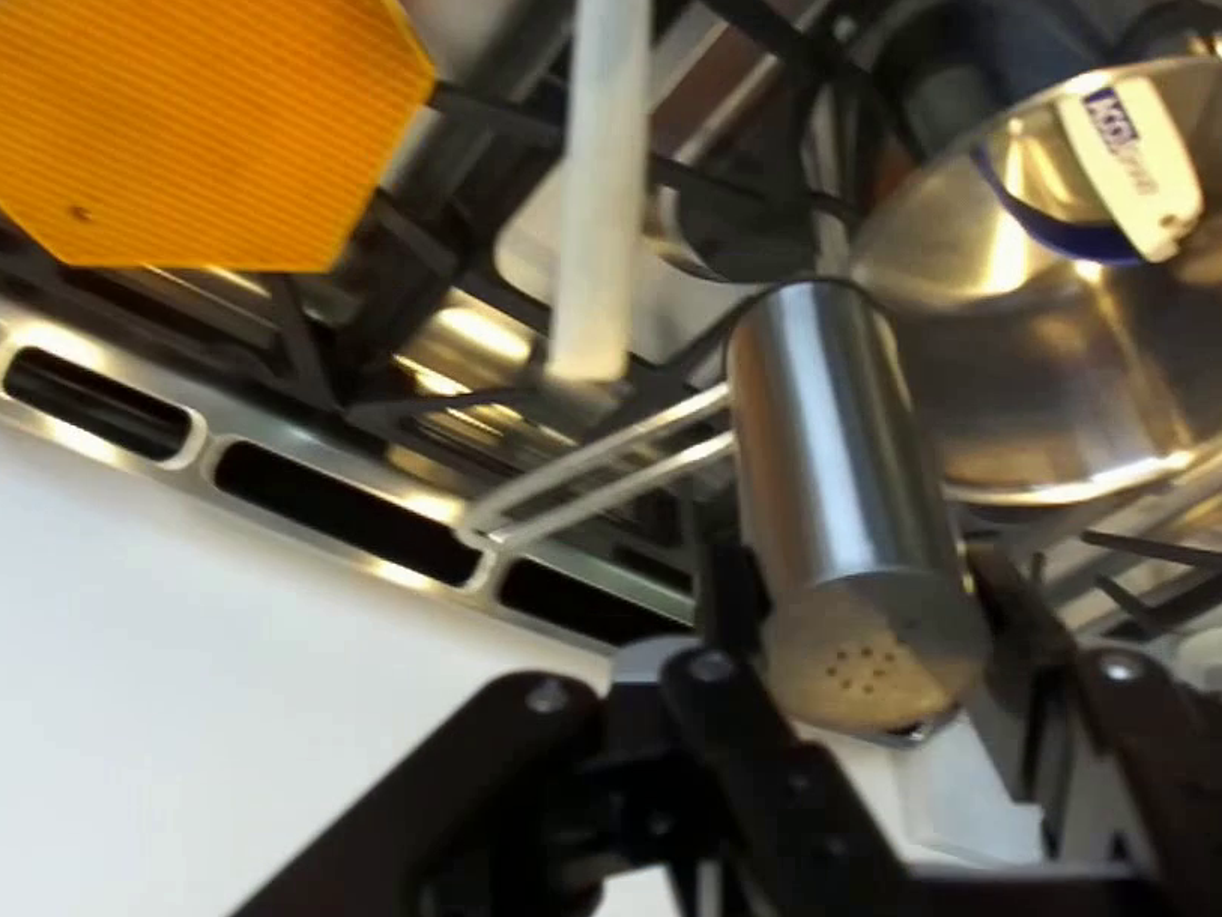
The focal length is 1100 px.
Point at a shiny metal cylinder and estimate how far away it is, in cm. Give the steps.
Location: (877, 624)
Opposite edges: (742, 520), (937, 492)
Apparent span = sqrt((937 - 742)^2 + (520 - 492)^2) = 197 px
Actual span ≈ 2.8 cm
Distance from the camera = focal length * actual span / apparent span = 1100 * 2.8 / 197 = 15.6 cm
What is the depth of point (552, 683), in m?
0.119
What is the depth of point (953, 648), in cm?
14.9
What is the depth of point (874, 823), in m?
0.092
